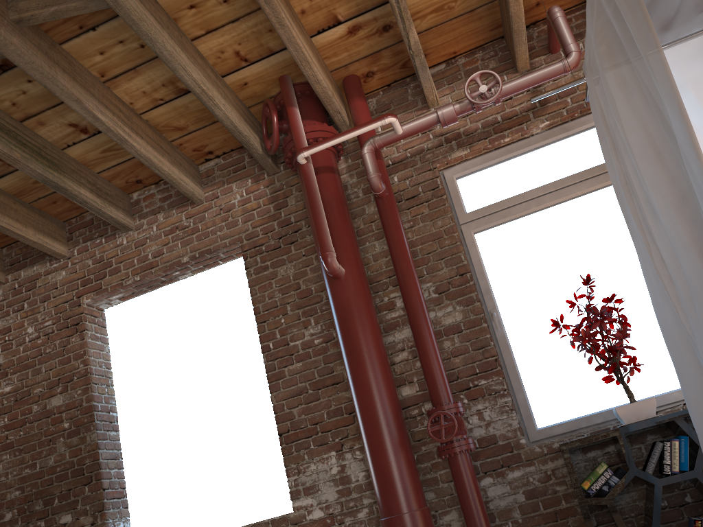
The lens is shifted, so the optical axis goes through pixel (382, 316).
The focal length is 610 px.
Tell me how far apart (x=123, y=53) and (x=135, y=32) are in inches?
19.0

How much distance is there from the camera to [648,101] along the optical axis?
5.68 ft

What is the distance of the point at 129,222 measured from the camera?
4.35 metres

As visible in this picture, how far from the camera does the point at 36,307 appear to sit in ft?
14.7

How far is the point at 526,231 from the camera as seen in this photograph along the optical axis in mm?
3661

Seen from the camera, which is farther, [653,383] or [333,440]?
[333,440]

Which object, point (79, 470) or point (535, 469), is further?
point (79, 470)

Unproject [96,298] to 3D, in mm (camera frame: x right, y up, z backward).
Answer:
(-2065, 128, -4384)

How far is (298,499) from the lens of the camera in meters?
3.59

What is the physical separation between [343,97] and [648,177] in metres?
2.66

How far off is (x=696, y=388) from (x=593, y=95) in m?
1.04

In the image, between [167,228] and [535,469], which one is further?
[167,228]

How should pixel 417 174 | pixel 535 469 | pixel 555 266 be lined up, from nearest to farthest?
pixel 535 469, pixel 555 266, pixel 417 174

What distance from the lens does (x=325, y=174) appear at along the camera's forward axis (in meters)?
3.70

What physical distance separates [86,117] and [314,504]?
2.53 meters

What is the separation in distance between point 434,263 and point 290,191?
1154 mm

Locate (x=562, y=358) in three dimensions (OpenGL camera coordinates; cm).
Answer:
(103, -24, -344)

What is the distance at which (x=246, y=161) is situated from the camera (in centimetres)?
425

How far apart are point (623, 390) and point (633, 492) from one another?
21.1 inches

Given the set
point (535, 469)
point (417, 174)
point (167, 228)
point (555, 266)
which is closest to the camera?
point (535, 469)

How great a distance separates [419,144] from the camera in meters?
3.89

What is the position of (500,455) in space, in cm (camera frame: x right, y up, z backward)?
(65, -77, -333)

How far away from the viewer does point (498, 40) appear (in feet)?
12.8
